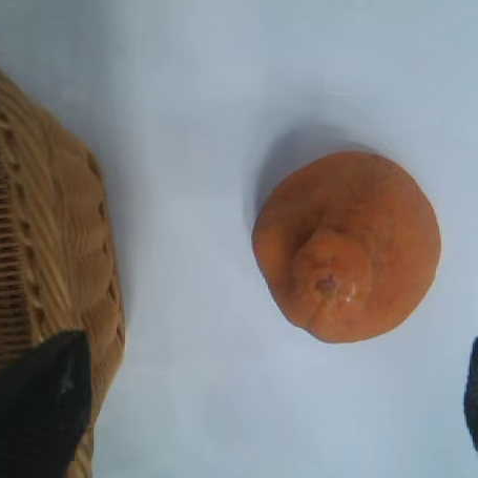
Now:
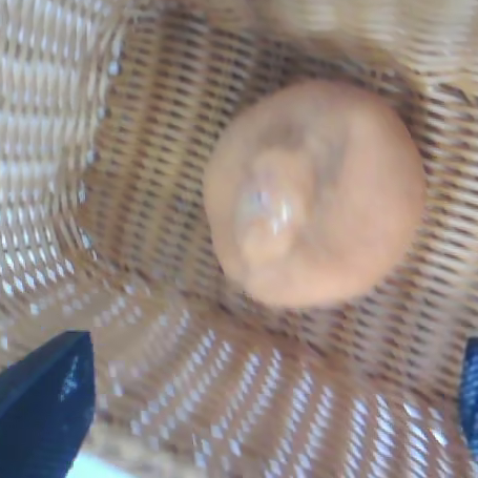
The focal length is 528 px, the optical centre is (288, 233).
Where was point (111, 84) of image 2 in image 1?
out of view
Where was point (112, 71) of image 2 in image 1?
out of view
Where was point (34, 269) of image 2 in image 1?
out of view
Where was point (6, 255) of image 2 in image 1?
out of view
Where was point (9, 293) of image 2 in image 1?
out of view
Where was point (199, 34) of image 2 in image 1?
out of view
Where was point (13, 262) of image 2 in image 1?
out of view
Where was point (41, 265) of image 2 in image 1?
out of view
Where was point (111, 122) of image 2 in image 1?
out of view
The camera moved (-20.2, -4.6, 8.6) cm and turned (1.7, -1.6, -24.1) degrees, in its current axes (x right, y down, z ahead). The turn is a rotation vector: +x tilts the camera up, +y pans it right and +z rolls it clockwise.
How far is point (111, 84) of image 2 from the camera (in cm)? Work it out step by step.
Same point in image 1: out of view, so can't triangulate
Depth ≈ 24.5 cm
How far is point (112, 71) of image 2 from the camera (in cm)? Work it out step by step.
Same point in image 1: out of view, so can't triangulate
Depth ≈ 24.4 cm
